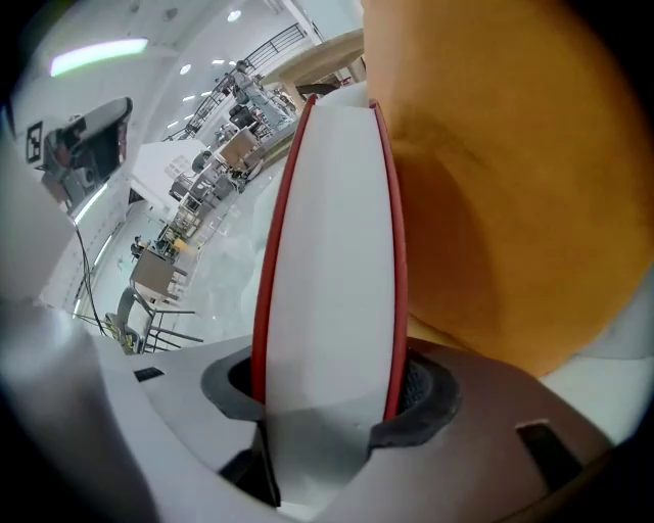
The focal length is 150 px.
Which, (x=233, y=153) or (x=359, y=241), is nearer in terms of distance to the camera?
(x=359, y=241)

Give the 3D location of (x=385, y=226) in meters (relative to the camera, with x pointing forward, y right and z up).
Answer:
(0.070, 0.028, 0.014)

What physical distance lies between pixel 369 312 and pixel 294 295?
32 mm

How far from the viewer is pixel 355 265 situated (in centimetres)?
6.6

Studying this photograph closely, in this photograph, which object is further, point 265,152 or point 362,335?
point 265,152

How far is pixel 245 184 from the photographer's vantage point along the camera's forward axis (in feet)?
8.343

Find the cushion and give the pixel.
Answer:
(492,184)

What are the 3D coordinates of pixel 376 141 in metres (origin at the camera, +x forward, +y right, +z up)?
(0.083, 0.032, 0.073)

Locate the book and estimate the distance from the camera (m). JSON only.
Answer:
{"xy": [336, 236], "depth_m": 0.069}

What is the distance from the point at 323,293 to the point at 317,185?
0.055 meters

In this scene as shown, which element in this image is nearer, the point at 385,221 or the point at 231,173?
the point at 385,221

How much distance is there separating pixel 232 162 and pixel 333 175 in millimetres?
3486

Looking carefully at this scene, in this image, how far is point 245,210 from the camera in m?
1.864

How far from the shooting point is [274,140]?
2.475 meters

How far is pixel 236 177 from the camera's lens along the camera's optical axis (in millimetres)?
2508

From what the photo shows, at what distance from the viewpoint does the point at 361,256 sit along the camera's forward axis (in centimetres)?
6.7

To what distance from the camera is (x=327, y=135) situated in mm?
87

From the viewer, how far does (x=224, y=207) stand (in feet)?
8.816
